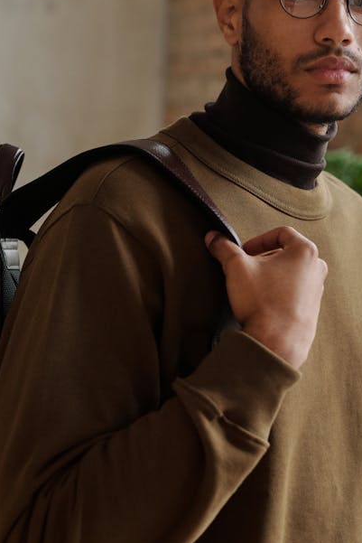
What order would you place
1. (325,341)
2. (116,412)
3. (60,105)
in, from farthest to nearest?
1. (60,105)
2. (325,341)
3. (116,412)

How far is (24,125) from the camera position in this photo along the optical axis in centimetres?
492

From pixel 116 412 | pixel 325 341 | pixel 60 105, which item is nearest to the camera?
pixel 116 412

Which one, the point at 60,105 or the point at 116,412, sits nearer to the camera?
the point at 116,412

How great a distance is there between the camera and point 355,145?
3.92 metres

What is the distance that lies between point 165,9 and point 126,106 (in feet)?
1.62

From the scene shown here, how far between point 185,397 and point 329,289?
358mm

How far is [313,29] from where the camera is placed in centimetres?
127

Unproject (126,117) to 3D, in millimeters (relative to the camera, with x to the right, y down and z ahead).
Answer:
(-247, -704, 5082)

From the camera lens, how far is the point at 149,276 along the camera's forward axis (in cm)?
117

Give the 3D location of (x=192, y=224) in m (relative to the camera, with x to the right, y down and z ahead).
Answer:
(0.01, -0.05, 1.21)

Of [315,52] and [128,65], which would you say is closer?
[315,52]

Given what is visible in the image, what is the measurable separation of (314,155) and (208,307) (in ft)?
0.97

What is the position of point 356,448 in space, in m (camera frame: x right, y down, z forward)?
(0.21, 0.21, 1.34)

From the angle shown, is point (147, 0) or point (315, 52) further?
point (147, 0)

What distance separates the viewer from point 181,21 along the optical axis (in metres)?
5.00

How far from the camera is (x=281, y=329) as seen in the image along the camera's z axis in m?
1.13

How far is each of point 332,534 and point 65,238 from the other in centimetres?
47

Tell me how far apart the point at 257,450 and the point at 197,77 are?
12.8ft

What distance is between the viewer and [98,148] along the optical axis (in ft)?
4.05

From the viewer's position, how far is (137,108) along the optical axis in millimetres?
5092

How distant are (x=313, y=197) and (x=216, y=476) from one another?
470 millimetres

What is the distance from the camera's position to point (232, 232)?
1.19 m
